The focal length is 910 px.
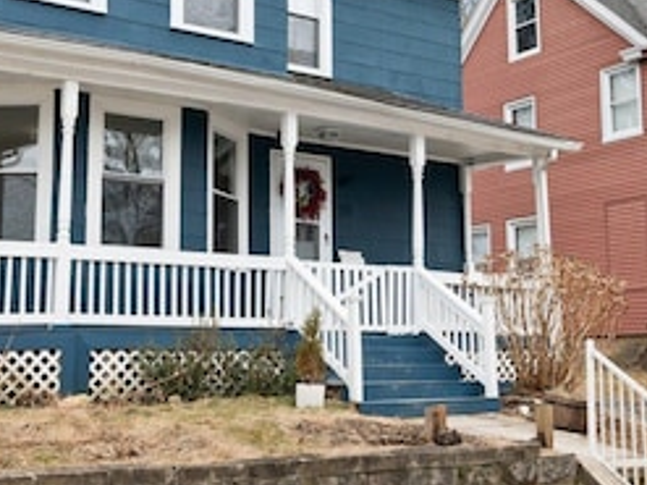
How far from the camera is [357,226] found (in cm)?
1374

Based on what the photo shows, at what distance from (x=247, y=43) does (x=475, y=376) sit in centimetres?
539

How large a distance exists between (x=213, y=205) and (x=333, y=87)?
88.3 inches

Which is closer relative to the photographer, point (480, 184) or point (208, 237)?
point (208, 237)

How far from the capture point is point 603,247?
20.4 meters

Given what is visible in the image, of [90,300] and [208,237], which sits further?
[208,237]

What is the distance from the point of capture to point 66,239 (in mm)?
9272

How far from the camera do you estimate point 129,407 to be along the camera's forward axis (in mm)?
8576

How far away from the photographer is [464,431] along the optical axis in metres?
8.07

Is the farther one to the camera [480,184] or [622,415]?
[480,184]

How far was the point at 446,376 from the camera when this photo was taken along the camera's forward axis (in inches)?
408

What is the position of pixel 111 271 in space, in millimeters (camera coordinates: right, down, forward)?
(-2397, 321, 10031)

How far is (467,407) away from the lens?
9800mm

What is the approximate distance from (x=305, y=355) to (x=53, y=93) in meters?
4.20

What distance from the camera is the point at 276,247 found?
12762 mm

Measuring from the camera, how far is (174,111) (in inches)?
434

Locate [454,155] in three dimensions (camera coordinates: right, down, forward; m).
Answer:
(2.04, -1.38, 14.53)

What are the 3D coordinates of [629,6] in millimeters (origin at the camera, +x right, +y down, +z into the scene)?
(7010, -5450, 21405)

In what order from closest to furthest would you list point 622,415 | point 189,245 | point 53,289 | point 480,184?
point 622,415, point 53,289, point 189,245, point 480,184

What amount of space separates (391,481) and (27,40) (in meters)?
5.89

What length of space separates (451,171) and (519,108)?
813 cm

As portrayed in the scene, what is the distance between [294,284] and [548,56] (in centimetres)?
1322

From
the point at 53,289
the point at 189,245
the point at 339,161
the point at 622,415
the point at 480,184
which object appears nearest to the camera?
the point at 622,415
